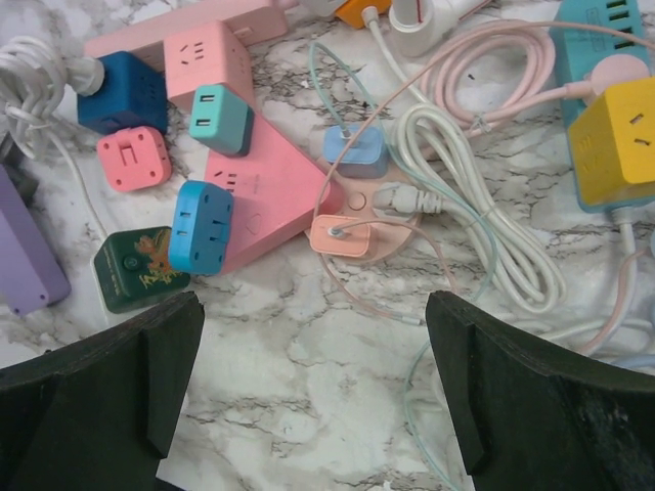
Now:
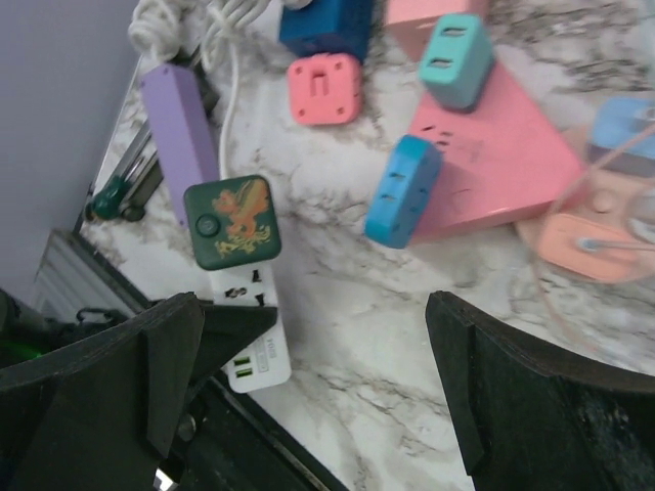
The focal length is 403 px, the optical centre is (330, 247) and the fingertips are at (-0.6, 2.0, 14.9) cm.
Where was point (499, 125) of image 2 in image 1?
[267, 161]
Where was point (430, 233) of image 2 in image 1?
[238, 256]
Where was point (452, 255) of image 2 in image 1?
[273, 272]
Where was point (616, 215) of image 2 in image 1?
[367, 209]
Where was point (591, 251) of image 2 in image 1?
[339, 236]
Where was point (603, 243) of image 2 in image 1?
[339, 227]
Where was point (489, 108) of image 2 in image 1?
[258, 150]
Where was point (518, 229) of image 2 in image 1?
[308, 237]
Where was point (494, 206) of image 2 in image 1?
[278, 222]
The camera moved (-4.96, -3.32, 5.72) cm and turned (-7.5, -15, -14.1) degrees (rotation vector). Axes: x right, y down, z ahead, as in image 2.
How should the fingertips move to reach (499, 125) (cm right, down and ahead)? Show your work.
In image 1: (267, 161)
Lens distortion: small
Corrected for the turn = (267, 161) rotated by (7.5, 15, 14.1) degrees = (402, 104)
Shift in x = 402 − 499 = -97 px
Pixels from centre = 402 − 330 = 72 px
Depth = (focal length × move right − pixels from centre × move ahead) / shift = (403 × (-4.96) − 72 × 5.72) / (-97) = (-1998.88 − 411.84) / (-97) = -2410.72 / (-97) = 24.9 cm
Right of the camera = (x − centre x) × depth / focal length = (499 − 330) × 24.9 / 403 = 10.4 cm
Down from the camera = (y − centre y) × depth / focal length = (125 − 247) × 24.9 / 403 = -7.5 cm
From the fingertips = (right, down, depth) − fingertips = (10.4, -7.5, 24.9) − (-0.6, 2.0, 14.9) = (11.0, -9.5, 10.0) cm
Would the fingertips close on that exact spot? no
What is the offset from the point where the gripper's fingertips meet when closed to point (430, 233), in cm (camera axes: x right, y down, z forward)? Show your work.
In image 1: (238, 256)
Lens distortion: small
Corrected for the turn = (238, 256) rotated by (7.5, 15, 14.1) degrees = (351, 194)
Shift in x = 351 − 430 = -79 px
Pixels from centre = 351 − 330 = 21 px
Depth = (focal length × move right − pixels from centre × move ahead) / shift = (403 × (-4.96) − 21 × 5.72) / (-79) = (-1998.88 − 120.12) / (-79) = -2119 / (-79) = 26.8 cm
Right of the camera = (x − centre x) × depth / focal length = (430 − 330) × 26.8 / 403 = 6.7 cm
Down from the camera = (y − centre y) × depth / focal length = (233 − 247) × 26.8 / 403 = -0.9 cm
From the fingertips = (right, down, depth) − fingertips = (6.7, -0.9, 26.8) − (-0.6, 2.0, 14.9) = (7.3, -2.9, 11.9) cm
Would the fingertips close on that exact spot? no
